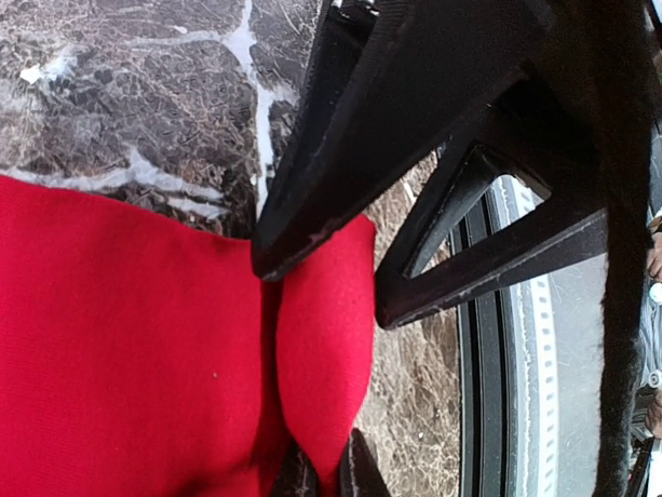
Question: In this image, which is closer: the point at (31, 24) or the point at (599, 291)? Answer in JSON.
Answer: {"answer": "point at (31, 24)"}

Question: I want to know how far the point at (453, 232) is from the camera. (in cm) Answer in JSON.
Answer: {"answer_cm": 17.4}

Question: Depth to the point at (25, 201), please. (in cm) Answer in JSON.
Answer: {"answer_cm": 6.2}

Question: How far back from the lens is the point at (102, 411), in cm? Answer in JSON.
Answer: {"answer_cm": 6.1}

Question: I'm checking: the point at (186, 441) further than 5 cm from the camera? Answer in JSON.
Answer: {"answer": true}

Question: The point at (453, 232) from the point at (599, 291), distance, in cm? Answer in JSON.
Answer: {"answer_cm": 32.2}

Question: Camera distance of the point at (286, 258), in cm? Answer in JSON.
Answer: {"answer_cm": 7.9}

